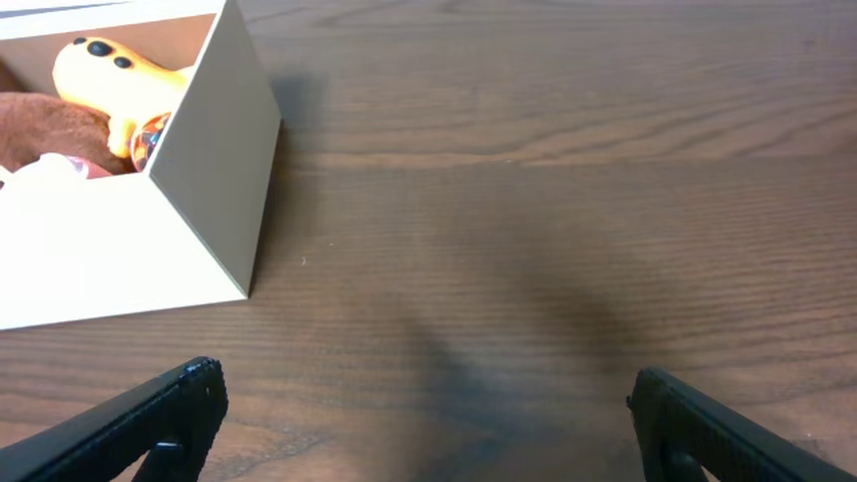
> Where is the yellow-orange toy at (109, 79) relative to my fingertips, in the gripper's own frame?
Left: 20.6 cm, up: 5.0 cm, forward: 22.3 cm
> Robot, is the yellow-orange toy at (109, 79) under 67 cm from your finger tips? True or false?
True
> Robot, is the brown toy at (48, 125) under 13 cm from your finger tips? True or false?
False
